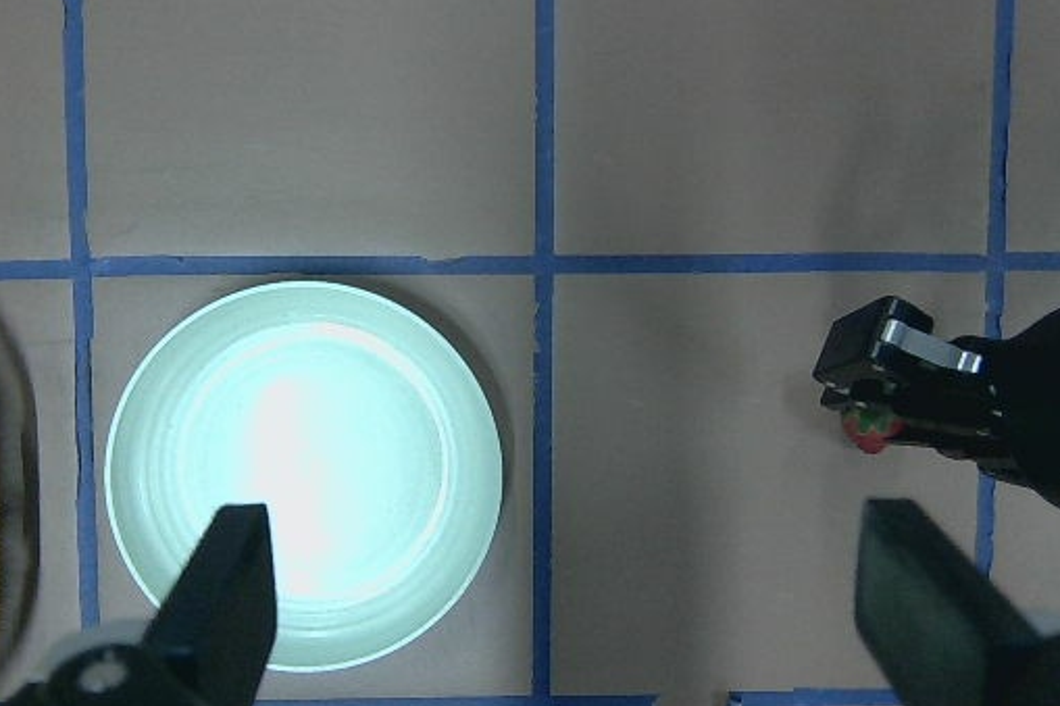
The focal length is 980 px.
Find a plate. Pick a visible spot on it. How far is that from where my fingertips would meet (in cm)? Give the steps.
Where the fingertips would meet: at (563, 532), depth ≈ 15.9 cm
Plate: at (307, 398), depth ≈ 50.1 cm
Ahead = object depth - fingertip depth = 50.1 - 15.9 = 34.2 cm
Right of the fingertips ≈ -10.7 cm
Down from the fingertips ≈ 1.4 cm
Distance = √(ahead² + right² + down²) = √(34.2² + (-10.7)² + 1.4²) = 35.9 cm
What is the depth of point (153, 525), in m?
0.498
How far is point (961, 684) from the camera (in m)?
0.115
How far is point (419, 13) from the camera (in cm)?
49.7
